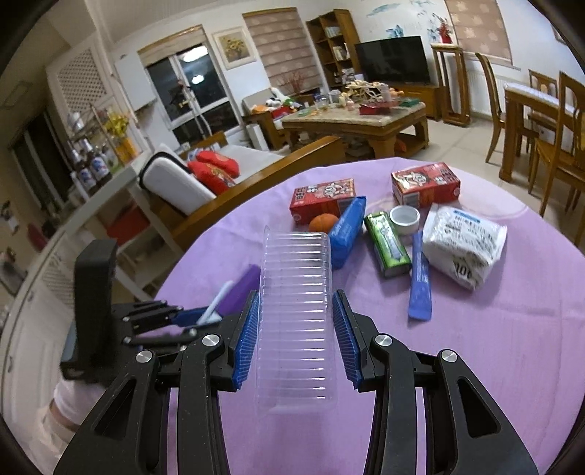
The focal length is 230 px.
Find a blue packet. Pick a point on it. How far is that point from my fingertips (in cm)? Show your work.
Where the fingertips would meet: pixel (295, 307), depth ≈ 12.9 cm
Blue packet: pixel (344, 233), depth ≈ 22.3 cm
Forward = object depth - fingertip depth = 22.3 - 12.9 = 9.4 cm
Right of the fingertips ≈ 5.0 cm
Down from the fingertips ≈ -4.8 cm
Total distance = √(forward² + right² + down²) = √(9.4² + 5.0² + (-4.8)²) = 11.7 cm
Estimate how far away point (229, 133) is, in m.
3.241
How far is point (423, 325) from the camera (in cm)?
17.1
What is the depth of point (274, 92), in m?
3.064
